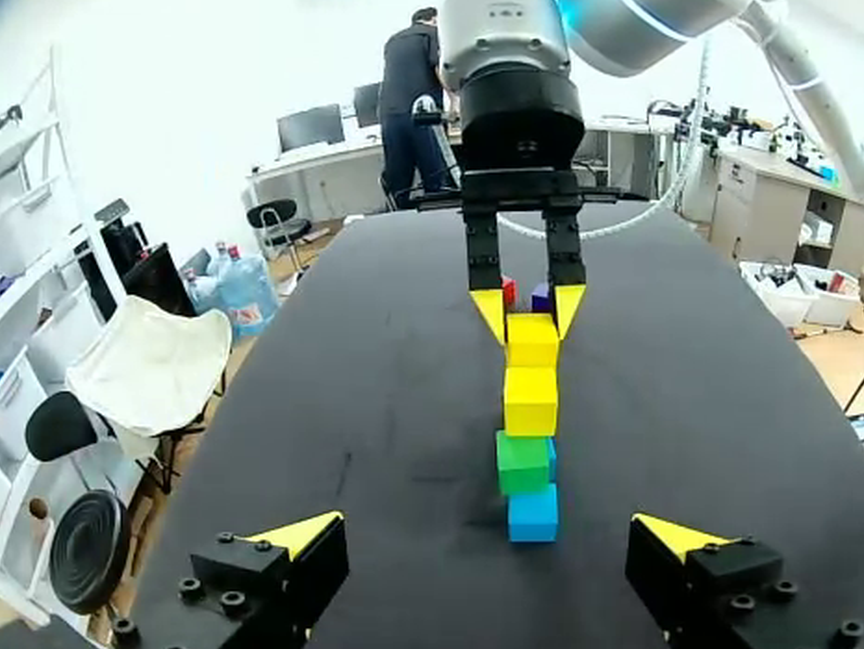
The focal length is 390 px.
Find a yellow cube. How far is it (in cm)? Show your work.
Pixel: (531, 386)
Opposite edges: (531, 368), (531, 436)
Apparent size = 436 − 368 = 68 px
Real size ≈ 4.2 cm
Depth = focal length × real size / apparent size = 390 × 4.2 / 68 = 24.1 cm
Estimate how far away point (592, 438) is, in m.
0.308
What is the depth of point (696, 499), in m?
0.254
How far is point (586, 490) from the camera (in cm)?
27.4
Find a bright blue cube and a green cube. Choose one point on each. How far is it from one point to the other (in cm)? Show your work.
Bright blue cube: at (531, 509), depth ≈ 23.3 cm
Green cube: at (523, 457), depth ≈ 23.0 cm
Offset in the image plane ≈ 3.5 cm
Depth offset = 23.3 − 23.0 = 0.3 cm
Total distance = √(offset in the image plane² + depth offset²) = √(3.5² + 0.3²) = 3.5 cm
